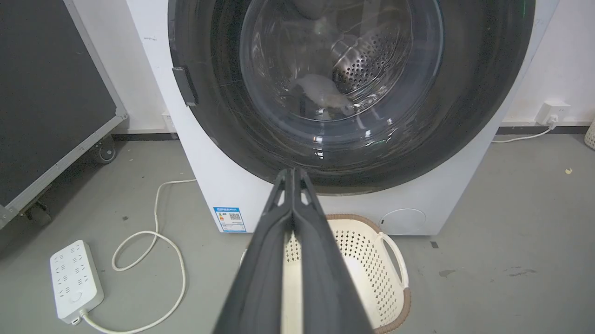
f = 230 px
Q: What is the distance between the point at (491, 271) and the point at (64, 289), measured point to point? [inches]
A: Close to 43.0 inches.
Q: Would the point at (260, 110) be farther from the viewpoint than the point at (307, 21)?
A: Yes.
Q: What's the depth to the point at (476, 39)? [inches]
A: Estimated at 10.9 inches.
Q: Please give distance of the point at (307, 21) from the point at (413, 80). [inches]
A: Close to 7.9 inches.
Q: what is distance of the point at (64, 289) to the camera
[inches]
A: 21.5 inches or so.
